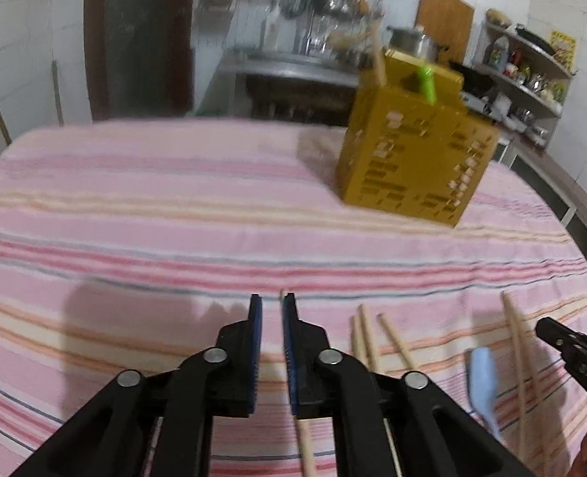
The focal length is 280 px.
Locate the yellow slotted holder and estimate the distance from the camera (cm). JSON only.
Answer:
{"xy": [416, 164], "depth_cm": 25.1}

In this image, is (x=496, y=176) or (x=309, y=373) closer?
(x=309, y=373)

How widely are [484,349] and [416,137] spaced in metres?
0.195

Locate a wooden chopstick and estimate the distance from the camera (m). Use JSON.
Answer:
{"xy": [308, 461], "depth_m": 0.115}

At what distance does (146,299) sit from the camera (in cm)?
16.6

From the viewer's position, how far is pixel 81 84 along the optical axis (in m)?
1.066

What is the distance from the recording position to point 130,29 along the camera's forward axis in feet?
3.151

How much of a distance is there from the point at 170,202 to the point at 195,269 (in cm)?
8.2

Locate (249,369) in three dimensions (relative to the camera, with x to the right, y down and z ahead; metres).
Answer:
(-0.012, 0.038, 0.074)

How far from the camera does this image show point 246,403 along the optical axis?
0.064m

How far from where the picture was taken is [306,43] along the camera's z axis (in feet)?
3.775

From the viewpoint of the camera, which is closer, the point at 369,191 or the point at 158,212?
the point at 158,212

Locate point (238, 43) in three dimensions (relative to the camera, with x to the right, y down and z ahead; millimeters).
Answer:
(-265, -1004, 1159)

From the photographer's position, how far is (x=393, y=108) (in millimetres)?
214

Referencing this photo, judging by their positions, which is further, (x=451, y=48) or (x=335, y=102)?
(x=451, y=48)

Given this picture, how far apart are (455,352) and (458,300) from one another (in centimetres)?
5.3

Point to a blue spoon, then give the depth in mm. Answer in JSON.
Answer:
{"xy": [481, 376], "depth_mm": 157}

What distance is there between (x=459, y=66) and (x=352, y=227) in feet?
4.823

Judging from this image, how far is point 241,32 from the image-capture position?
111.6 cm

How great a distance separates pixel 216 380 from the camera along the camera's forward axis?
0.228 feet
